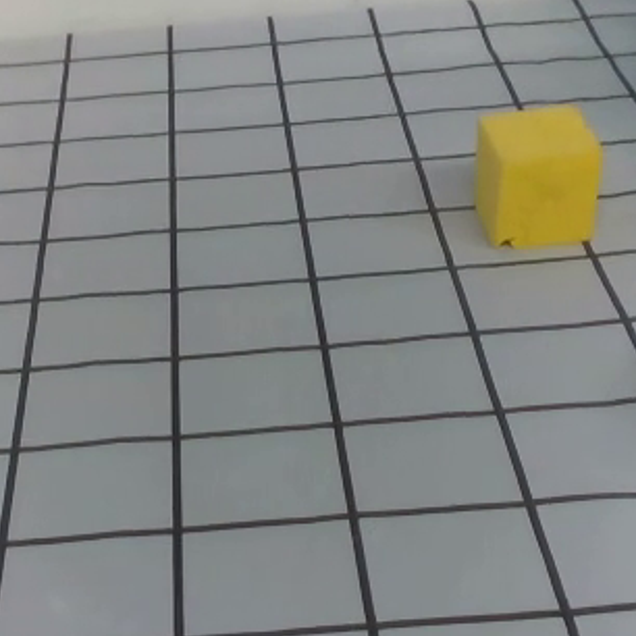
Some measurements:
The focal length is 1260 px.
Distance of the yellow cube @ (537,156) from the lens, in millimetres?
437 millimetres
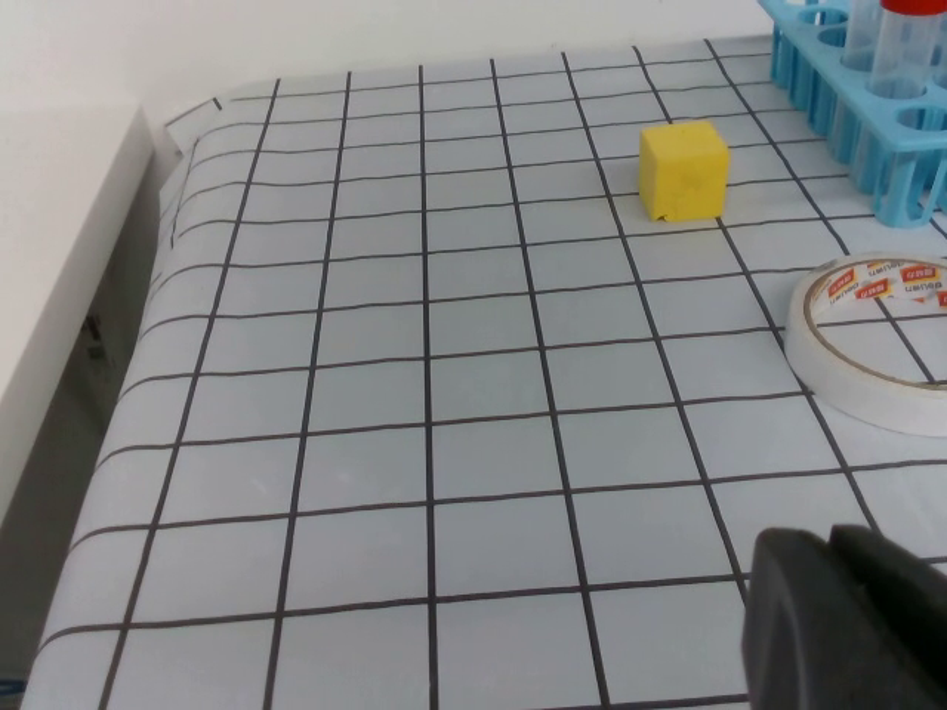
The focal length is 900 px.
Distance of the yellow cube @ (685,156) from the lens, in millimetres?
437 millimetres
